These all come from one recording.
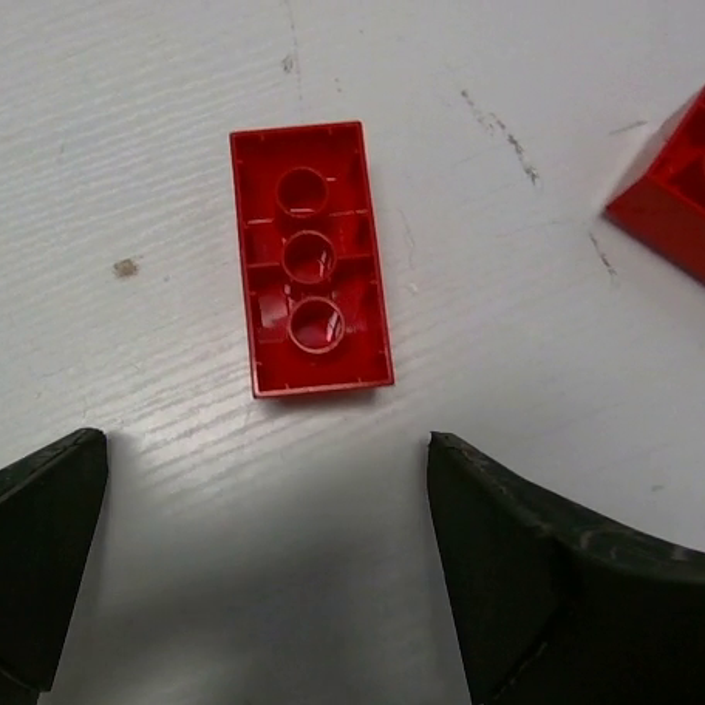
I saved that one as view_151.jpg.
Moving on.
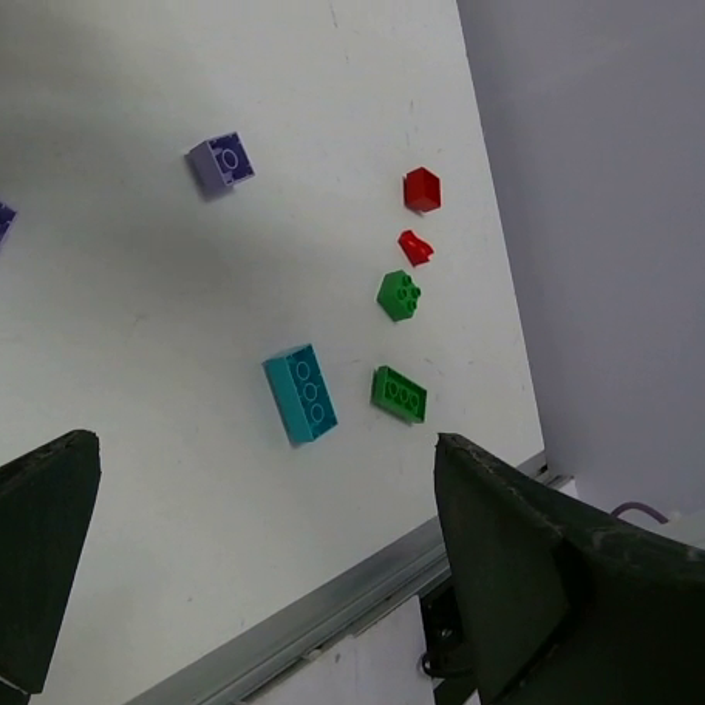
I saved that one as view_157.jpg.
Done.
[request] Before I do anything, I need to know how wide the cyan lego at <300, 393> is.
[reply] Around 4 cm, I'd say.
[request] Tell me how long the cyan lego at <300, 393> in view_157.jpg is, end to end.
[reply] Probably 6 cm.
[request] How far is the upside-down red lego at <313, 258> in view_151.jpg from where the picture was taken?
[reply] It's about 15 cm away.
